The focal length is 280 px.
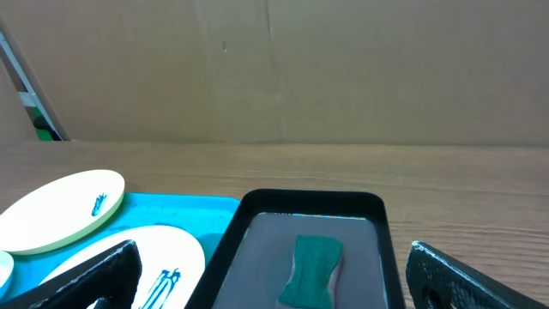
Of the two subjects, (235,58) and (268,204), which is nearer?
(268,204)

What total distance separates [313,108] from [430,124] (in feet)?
0.769

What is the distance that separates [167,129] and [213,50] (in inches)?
10.16

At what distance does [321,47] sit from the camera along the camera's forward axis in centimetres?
54.1

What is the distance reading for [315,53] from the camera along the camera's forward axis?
0.549 m

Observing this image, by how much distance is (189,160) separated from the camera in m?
0.628

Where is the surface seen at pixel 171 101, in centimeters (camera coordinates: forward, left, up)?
(69.3, 24.9, 12.9)

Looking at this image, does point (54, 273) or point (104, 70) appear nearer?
point (54, 273)

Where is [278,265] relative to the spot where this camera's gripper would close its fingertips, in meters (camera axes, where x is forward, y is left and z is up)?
(0.224, -0.008, -0.094)

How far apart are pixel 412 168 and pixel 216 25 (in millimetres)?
472

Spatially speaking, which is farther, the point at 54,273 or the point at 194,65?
the point at 194,65

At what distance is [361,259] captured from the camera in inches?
12.37

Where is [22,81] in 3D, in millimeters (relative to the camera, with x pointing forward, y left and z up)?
(848, 767, 220)

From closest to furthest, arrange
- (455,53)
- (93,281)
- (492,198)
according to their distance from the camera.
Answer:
(93,281), (492,198), (455,53)

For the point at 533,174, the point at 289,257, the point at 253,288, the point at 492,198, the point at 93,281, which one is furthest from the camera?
the point at 533,174

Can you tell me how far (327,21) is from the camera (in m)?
0.518

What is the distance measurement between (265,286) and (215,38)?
0.494 meters

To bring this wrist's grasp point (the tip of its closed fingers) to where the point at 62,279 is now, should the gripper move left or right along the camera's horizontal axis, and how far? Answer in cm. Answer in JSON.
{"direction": "left", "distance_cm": 5.0}

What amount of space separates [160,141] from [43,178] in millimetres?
269

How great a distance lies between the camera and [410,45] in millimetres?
499

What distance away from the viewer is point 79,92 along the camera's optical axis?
0.787 meters

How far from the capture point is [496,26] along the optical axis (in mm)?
452

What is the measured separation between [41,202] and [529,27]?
0.853m

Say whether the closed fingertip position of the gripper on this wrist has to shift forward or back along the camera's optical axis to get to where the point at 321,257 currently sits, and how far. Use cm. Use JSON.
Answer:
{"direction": "forward", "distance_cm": 19.5}

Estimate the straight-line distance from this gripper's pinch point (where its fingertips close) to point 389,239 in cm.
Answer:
24.7

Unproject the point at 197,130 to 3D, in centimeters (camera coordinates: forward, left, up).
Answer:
(71.1, 19.0, 5.7)

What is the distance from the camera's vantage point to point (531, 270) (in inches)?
11.13
